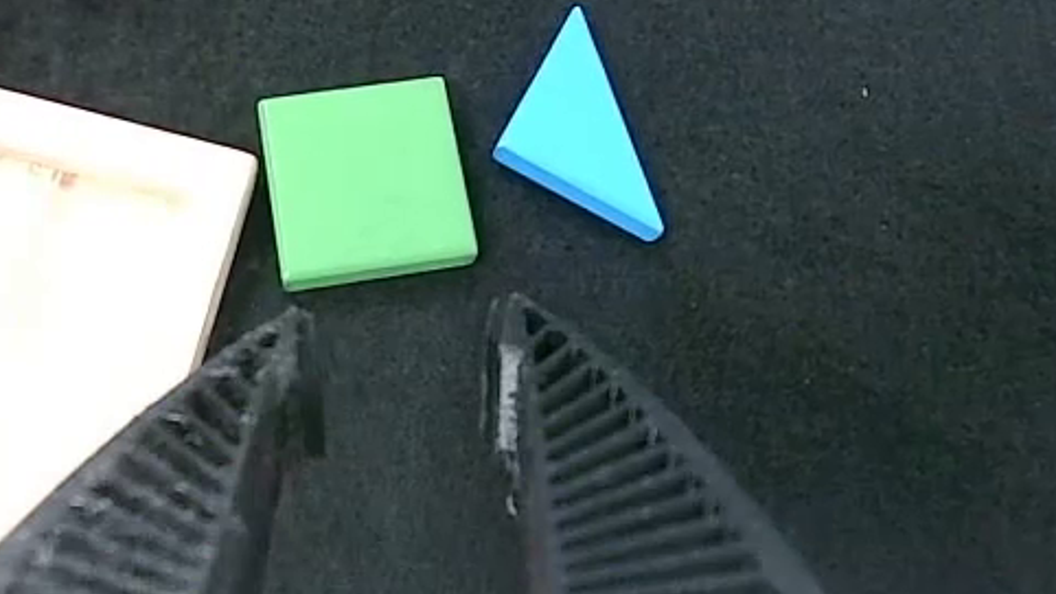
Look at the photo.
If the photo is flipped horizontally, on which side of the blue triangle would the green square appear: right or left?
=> right
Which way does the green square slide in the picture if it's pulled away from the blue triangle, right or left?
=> left
